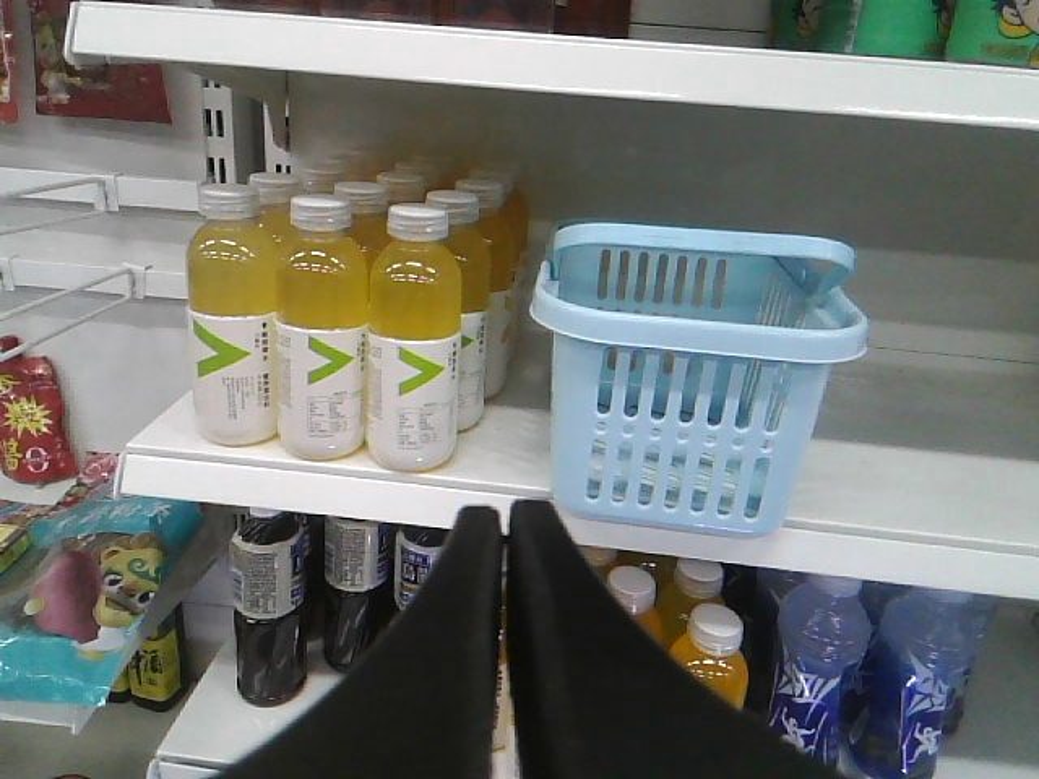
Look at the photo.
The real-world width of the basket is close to 159 mm.
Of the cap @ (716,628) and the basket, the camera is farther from the cap.
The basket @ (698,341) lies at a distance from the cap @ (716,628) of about 279 mm.
